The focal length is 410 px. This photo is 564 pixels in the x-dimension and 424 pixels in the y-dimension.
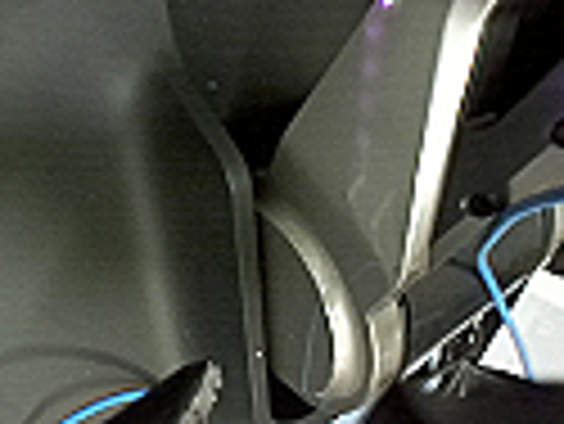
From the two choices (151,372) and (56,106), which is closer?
(56,106)

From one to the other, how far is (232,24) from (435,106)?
0.466 ft

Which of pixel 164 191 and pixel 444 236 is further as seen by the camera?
pixel 164 191

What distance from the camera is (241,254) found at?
0.576 ft

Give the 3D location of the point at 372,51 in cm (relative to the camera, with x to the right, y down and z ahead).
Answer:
(3.0, -5.3, 13.6)

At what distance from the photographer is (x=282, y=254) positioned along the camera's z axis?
0.174m

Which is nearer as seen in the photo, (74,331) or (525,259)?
(74,331)

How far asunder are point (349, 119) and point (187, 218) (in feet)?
0.276

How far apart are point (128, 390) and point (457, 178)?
17.9 cm

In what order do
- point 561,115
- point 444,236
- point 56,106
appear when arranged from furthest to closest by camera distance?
1. point 56,106
2. point 444,236
3. point 561,115

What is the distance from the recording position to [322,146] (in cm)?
15.4

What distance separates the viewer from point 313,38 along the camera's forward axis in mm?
259

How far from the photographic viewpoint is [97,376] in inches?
7.45

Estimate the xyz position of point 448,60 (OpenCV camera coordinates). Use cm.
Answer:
(4.9, -4.4, 12.3)

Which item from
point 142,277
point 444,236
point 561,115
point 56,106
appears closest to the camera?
point 561,115

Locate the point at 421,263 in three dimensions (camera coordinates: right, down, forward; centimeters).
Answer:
(4.8, 1.8, 14.1)

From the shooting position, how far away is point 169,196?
18.2 cm

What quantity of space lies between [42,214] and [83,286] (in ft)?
0.122

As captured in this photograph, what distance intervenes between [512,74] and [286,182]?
0.283 ft

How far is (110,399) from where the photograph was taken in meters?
0.187

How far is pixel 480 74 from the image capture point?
0.415ft

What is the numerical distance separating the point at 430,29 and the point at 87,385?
20.5cm

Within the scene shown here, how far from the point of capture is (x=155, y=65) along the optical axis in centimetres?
17.9
